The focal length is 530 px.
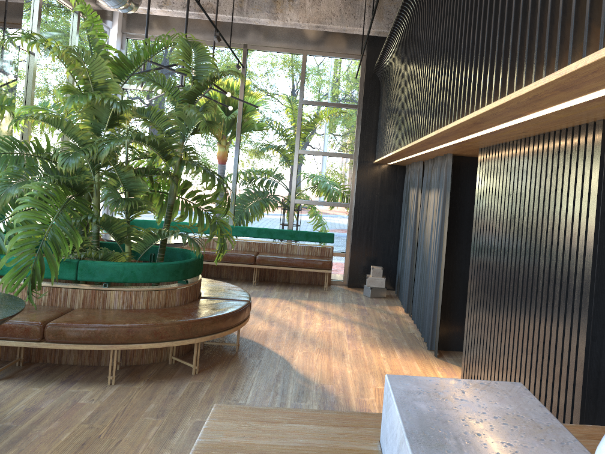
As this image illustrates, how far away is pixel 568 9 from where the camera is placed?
5.59ft

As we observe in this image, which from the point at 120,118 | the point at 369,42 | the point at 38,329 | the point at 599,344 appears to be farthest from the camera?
the point at 369,42

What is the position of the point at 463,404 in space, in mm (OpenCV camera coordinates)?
(321, 353, 1068)

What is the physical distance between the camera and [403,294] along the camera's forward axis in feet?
24.7

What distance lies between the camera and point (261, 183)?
28.9 ft

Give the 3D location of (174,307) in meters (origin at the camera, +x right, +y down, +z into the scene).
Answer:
(-1.08, 0.68, 4.75)

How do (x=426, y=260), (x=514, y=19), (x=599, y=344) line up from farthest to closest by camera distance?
(x=426, y=260) > (x=599, y=344) > (x=514, y=19)

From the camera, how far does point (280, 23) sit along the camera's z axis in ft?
25.7

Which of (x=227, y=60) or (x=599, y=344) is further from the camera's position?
(x=227, y=60)

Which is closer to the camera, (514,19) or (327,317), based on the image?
(514,19)

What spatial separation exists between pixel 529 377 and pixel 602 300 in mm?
855

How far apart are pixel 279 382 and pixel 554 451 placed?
3.71m

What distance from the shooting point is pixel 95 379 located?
4.33 metres

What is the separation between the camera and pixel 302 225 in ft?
29.0

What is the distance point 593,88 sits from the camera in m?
1.75

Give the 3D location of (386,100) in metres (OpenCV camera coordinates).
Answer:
(1.19, -1.79, 7.37)

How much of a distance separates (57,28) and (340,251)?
16.9 feet

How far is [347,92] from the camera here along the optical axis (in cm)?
862

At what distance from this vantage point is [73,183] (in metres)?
4.96

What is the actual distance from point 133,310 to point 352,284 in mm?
4630

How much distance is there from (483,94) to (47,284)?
3.74 m

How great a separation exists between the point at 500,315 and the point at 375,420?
102 inches

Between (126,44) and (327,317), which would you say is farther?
(126,44)
